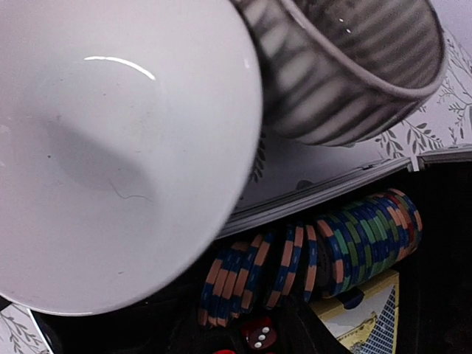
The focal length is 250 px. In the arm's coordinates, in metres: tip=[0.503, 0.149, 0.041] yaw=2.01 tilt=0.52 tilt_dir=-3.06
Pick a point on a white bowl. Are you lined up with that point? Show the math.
White bowl: at (131, 99)
Spot straight below the gripper: (240, 304)
Gap right in the image ≈ -0.044 m
Gap up in the image ≈ 0.087 m
Image right, in the arm's axes = (cos(yaw), sin(yaw)) = (cos(2.01), sin(2.01)) = (-0.425, 0.905)
Image up, in the arm's axes = (-sin(yaw), cos(yaw)) = (-0.905, -0.425)
Move = gap right × image right + gap up × image up = -0.044 × (-0.425, 0.905) + 0.087 × (-0.905, -0.425) = (-0.060, -0.077) m
Goal = tip + move = (0.503, 0.149) + (-0.060, -0.077) = (0.443, 0.072) m
Distance to move = √((-0.060)² + (-0.077)²) = 0.098 m
Lined up (within 0.02 m)? 0.098 ≥ 0.02, so no
